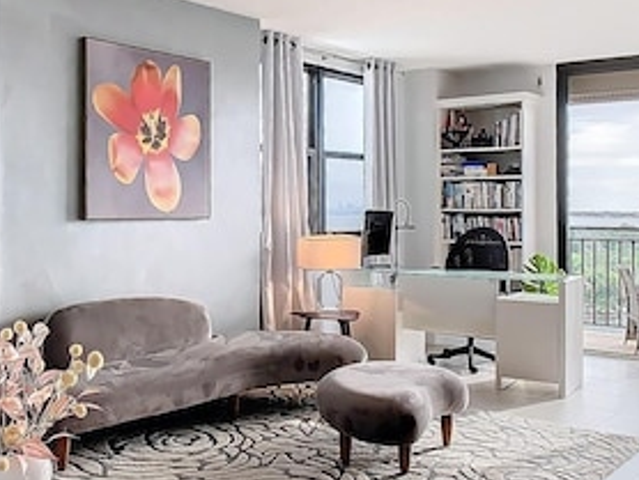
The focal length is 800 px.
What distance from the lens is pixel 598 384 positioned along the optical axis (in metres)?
5.87

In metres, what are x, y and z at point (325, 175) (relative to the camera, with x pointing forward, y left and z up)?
(6.77, -0.03, 0.54)

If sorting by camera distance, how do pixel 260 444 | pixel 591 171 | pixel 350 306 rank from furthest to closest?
pixel 591 171, pixel 350 306, pixel 260 444

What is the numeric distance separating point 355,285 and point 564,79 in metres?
3.01

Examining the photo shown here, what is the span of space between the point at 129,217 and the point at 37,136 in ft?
2.49

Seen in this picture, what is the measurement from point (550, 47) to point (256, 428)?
405 cm

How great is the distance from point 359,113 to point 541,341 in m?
2.75

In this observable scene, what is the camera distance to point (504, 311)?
5534 mm

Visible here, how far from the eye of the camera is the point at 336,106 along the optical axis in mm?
6977

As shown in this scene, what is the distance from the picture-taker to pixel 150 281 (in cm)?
483

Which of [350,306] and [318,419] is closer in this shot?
[318,419]

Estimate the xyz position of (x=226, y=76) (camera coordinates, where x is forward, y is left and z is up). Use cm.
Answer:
(537, 64, 111)

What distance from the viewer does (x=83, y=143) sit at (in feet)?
14.3

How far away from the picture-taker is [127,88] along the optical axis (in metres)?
4.59

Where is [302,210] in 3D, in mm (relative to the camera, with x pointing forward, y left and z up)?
(6148, 148, 231)

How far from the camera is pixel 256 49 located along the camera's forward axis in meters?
5.58

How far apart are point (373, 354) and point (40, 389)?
4150mm

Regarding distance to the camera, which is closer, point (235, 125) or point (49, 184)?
point (49, 184)

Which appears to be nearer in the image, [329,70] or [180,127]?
[180,127]

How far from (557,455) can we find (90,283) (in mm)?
2576

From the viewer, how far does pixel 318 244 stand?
5637 mm

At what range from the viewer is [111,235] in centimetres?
456

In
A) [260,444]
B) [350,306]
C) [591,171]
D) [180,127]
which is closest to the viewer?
[260,444]
